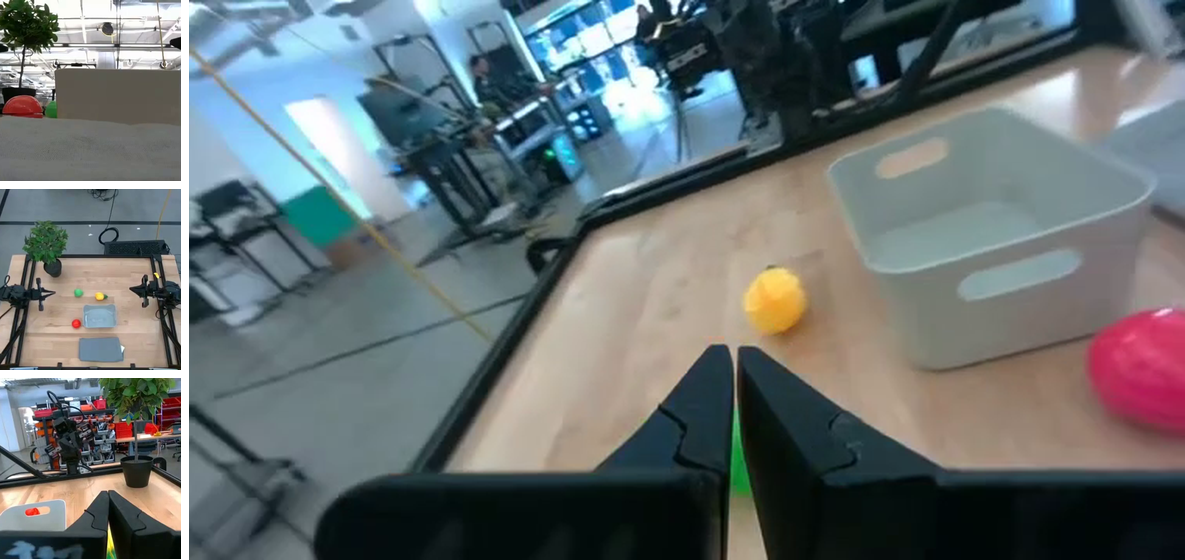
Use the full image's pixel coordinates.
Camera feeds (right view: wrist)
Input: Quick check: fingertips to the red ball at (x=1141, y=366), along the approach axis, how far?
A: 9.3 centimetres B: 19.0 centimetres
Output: A: 9.3 centimetres
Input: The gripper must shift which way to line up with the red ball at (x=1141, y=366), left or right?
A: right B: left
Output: A: right
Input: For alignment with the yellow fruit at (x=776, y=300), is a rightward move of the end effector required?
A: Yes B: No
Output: A: Yes
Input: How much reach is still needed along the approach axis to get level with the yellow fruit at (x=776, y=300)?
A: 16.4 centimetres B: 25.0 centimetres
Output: B: 25.0 centimetres
